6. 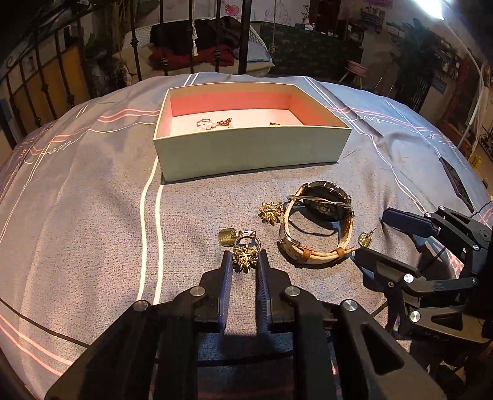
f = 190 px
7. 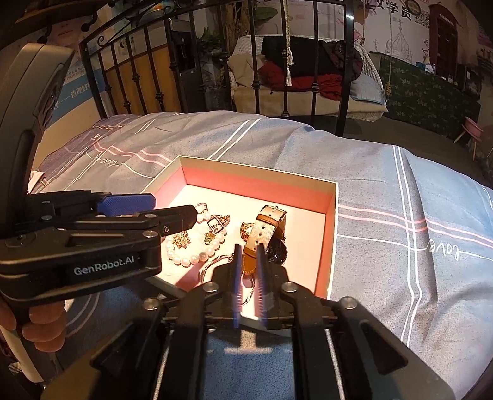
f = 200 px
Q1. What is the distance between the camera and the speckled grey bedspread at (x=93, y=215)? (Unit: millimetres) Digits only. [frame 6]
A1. 130

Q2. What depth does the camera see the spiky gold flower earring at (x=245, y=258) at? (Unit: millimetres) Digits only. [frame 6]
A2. 120

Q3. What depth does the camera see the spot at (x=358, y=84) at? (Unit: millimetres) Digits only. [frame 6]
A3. 2054

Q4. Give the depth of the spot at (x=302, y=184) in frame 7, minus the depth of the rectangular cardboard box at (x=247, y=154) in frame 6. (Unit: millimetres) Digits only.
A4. 35

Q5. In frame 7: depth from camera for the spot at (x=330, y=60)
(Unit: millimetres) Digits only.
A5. 1001

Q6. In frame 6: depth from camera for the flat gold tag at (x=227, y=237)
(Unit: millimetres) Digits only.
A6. 132

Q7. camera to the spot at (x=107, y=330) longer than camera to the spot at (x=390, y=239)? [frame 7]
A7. no

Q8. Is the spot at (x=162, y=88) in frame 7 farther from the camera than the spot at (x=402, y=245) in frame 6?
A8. yes

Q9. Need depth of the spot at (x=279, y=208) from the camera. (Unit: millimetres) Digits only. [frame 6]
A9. 150

